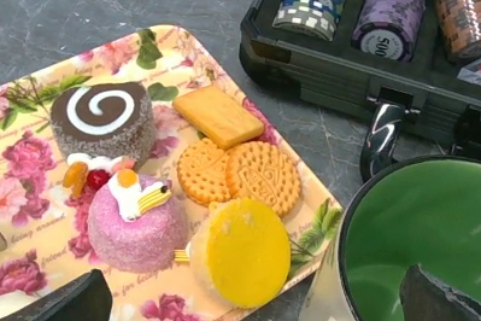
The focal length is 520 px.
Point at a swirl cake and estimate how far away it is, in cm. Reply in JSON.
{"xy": [101, 114], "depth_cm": 29.9}
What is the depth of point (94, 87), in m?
0.309
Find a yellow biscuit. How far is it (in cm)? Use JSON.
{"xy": [260, 174], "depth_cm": 30.6}
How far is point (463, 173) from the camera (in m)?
0.220
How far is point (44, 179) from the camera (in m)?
0.315
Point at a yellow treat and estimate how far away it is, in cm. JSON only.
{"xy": [211, 110], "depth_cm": 33.3}
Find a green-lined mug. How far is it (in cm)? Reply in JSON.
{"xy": [445, 215], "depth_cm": 24.5}
